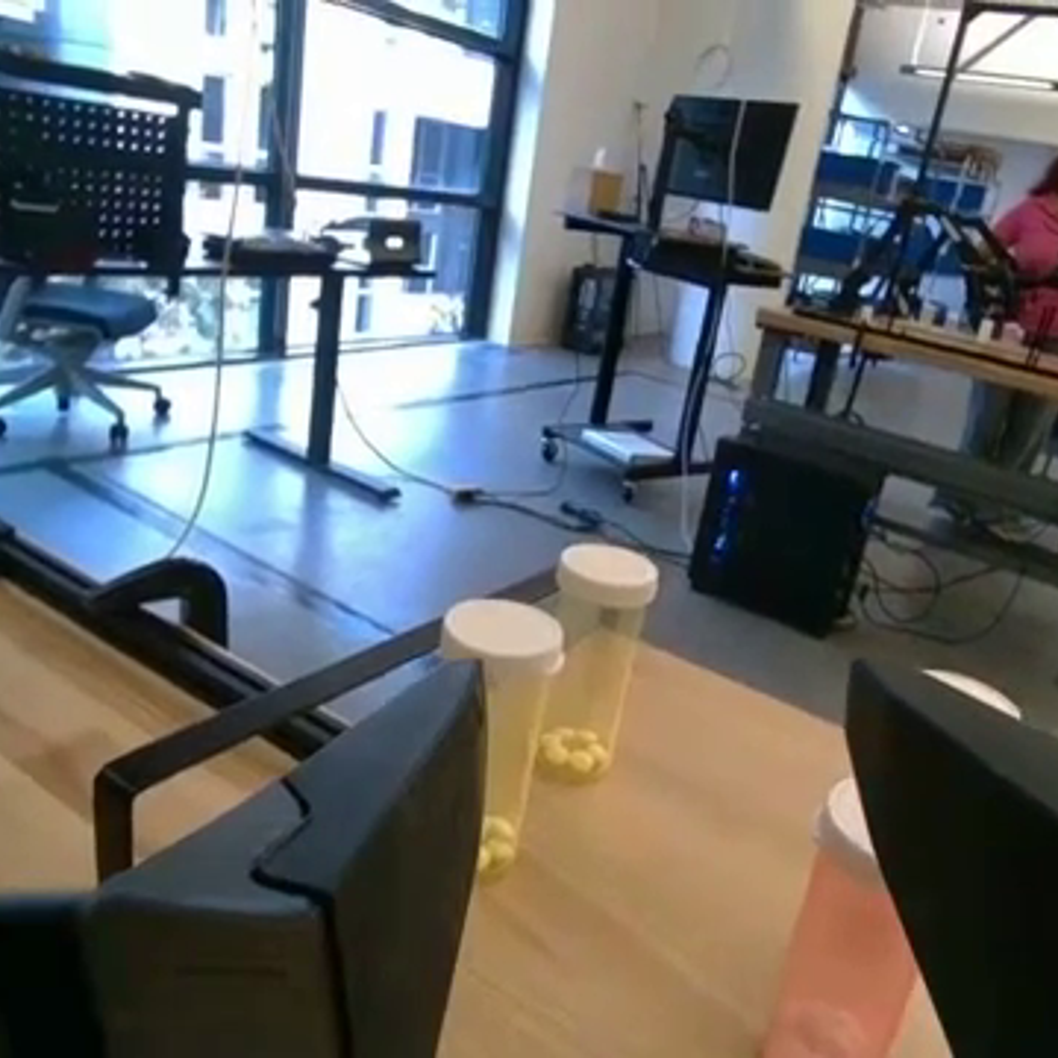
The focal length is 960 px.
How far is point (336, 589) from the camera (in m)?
2.53
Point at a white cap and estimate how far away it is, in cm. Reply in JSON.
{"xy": [609, 574], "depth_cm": 25.1}
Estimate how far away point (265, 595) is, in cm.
242.7
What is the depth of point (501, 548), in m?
2.97
